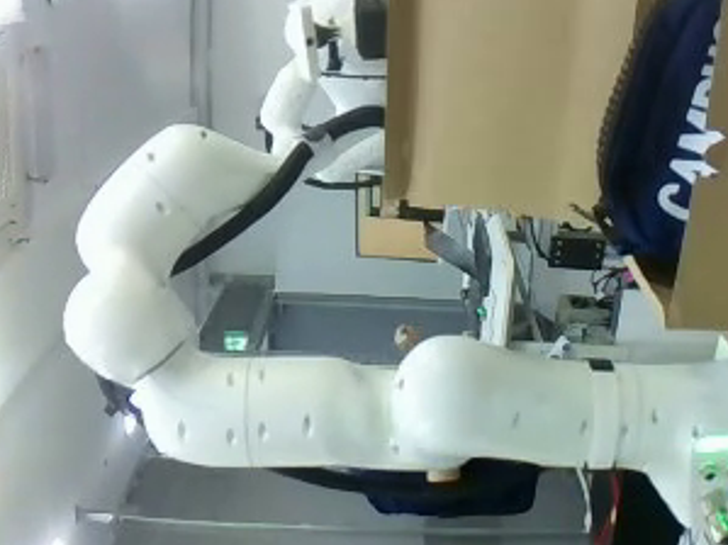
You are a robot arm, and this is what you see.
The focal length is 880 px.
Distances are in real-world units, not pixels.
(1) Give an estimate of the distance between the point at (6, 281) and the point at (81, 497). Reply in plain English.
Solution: 1.33m or so.
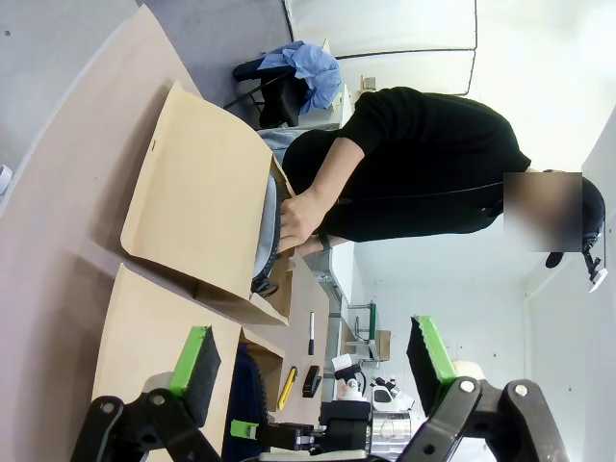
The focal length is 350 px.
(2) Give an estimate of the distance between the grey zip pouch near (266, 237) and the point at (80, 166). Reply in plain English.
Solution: 0.29m or so.
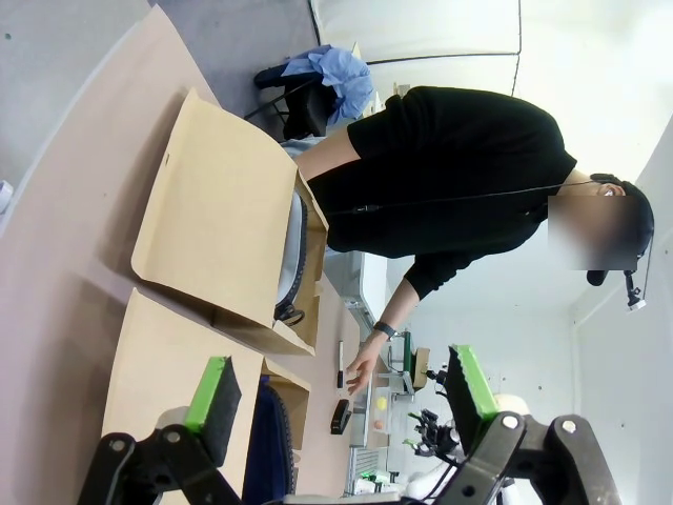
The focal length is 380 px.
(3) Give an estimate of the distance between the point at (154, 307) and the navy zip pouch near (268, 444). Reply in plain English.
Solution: 0.23m or so.
